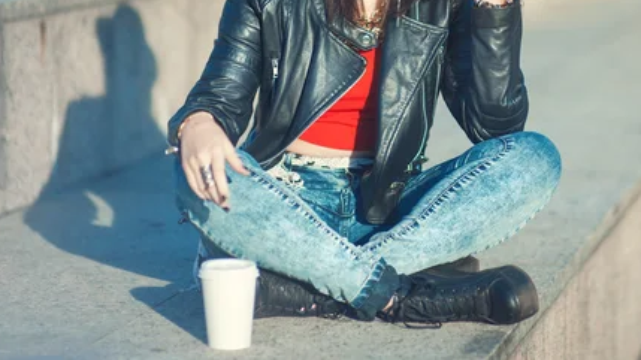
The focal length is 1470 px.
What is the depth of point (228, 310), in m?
2.88
